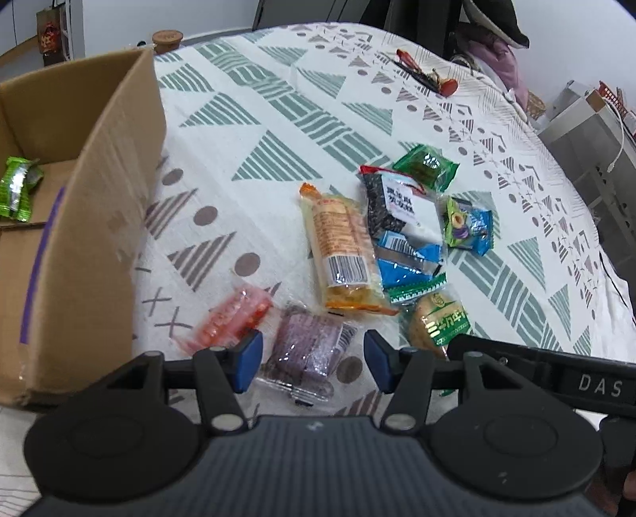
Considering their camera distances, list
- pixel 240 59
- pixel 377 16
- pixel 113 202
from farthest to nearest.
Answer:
pixel 377 16 > pixel 240 59 > pixel 113 202

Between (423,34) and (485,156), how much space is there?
0.408 m

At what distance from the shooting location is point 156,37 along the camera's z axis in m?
0.804

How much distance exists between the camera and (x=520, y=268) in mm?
260

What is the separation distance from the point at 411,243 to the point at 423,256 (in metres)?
0.013

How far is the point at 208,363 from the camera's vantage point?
8.6 centimetres

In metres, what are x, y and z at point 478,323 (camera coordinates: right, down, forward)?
(0.136, 0.049, 0.214)

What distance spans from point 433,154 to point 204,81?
261mm

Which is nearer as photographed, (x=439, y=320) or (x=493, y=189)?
(x=439, y=320)

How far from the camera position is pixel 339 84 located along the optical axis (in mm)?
333

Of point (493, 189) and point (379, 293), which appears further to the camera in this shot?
point (493, 189)

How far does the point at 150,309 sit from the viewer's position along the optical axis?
0.522 feet

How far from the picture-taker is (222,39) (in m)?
0.327

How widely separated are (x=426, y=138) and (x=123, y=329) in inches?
14.28

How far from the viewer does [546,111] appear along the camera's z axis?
2.162 feet

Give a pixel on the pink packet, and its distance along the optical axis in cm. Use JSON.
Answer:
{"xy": [233, 320], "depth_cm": 16.2}

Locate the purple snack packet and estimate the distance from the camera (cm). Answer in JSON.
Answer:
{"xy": [306, 349], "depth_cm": 15.4}

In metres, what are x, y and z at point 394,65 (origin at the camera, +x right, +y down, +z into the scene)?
(0.141, -0.348, 0.419)

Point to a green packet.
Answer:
(18, 187)

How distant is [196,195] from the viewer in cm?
19.9

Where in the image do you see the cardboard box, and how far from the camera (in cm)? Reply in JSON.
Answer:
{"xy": [103, 223], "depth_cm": 10.4}
